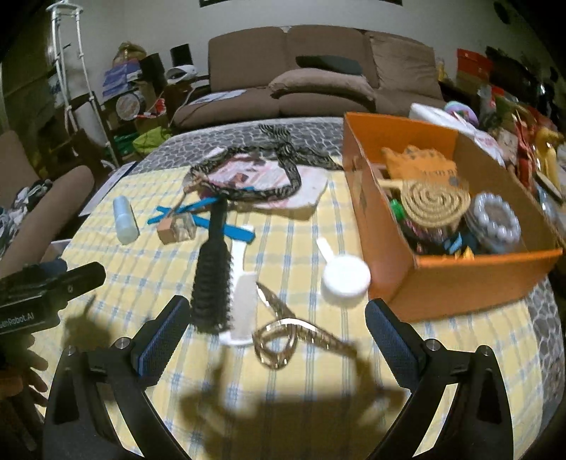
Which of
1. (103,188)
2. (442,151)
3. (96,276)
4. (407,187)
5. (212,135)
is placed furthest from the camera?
(103,188)

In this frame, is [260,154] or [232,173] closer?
[232,173]

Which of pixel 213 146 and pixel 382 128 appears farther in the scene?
pixel 213 146

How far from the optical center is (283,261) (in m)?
0.229

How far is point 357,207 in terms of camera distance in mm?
246

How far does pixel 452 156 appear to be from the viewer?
0.995ft

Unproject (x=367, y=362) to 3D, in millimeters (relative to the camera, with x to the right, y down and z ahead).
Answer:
(73, 104, 145)

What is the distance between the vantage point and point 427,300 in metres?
0.128

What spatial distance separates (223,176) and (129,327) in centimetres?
25.2

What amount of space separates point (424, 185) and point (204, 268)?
276 millimetres

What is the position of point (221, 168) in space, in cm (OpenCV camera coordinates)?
(-9.5, -11.1, 34.4)

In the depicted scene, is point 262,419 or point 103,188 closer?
point 262,419

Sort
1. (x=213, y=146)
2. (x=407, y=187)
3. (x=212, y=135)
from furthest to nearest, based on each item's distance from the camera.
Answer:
(x=212, y=135), (x=213, y=146), (x=407, y=187)

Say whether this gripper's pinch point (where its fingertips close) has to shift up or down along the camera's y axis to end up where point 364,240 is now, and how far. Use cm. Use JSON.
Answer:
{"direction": "up", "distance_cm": 3.0}

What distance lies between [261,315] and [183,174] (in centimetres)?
33.7

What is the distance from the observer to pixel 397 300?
131 mm

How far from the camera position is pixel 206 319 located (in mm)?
159

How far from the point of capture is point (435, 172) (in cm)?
25.4

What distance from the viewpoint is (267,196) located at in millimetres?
279

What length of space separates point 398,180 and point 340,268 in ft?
0.524

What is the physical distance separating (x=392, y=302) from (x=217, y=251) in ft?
0.550

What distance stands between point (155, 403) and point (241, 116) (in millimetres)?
1148

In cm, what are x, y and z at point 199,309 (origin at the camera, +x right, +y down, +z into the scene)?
(-6.5, 6.2, 16.5)

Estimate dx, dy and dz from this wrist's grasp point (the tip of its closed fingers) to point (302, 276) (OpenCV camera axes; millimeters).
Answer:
(24, 5, 84)

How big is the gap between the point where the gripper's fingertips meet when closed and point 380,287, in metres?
0.083

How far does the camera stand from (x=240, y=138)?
1.669ft

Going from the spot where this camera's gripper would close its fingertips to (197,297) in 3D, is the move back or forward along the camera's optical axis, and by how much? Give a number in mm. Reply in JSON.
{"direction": "forward", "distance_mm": 45}
